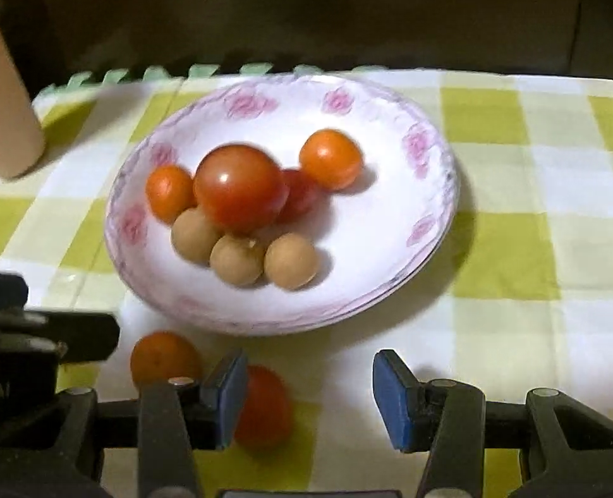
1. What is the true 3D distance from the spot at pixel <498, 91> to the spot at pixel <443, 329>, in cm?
Around 18.8 centimeters, point to point.
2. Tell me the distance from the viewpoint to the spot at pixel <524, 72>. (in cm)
It's 30.8 centimeters away.
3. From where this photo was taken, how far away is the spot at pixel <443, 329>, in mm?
The depth is 205 millimeters.
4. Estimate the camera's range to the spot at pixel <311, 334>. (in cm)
Approximately 21.2 centimeters.
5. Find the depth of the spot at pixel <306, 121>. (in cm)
It's roughly 28.6 centimeters from the lens.
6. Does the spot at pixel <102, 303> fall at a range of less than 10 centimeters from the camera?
no
